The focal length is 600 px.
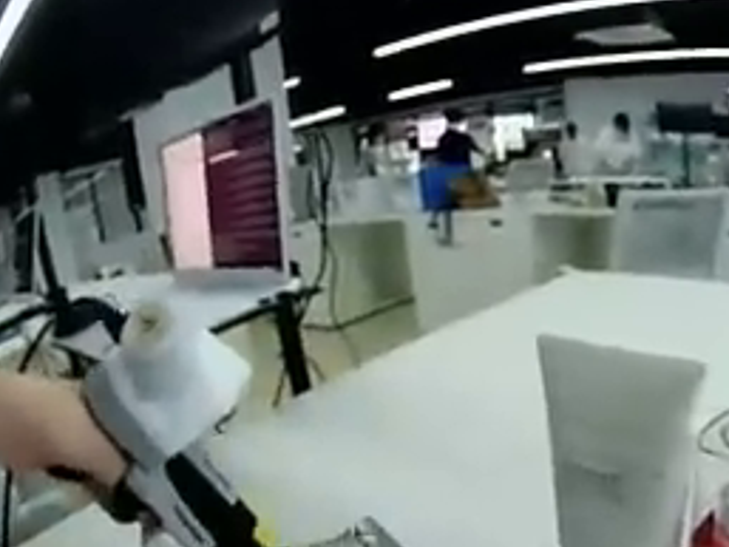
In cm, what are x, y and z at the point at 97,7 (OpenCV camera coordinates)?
(-46.2, -49.2, 90.0)

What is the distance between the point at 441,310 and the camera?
125.66 inches

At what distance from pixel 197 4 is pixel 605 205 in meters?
2.358

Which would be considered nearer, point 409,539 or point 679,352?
point 409,539

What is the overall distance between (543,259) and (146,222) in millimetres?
3263

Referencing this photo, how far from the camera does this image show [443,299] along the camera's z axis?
3.162m

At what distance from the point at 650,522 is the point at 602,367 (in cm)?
5.5

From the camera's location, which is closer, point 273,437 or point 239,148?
point 273,437

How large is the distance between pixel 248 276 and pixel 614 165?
479.6 cm

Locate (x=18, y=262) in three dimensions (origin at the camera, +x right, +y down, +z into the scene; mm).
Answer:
(-972, -94, 1496)

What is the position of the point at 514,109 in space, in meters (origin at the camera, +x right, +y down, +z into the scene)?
(1.349, -1.610, 5.412)

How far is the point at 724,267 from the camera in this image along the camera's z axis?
6.722 feet

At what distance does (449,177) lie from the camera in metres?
3.204

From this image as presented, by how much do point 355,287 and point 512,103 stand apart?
266.5cm

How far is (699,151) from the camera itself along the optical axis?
4273 millimetres

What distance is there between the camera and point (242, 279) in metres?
0.830

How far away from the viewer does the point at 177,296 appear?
33.70 inches

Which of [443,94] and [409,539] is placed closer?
[409,539]

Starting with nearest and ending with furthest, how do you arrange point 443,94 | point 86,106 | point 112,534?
point 112,534 → point 86,106 → point 443,94

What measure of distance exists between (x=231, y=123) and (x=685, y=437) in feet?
2.473

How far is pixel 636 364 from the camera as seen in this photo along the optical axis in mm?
169

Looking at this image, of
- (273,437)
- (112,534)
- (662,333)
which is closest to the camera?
(112,534)

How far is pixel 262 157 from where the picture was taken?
761 millimetres
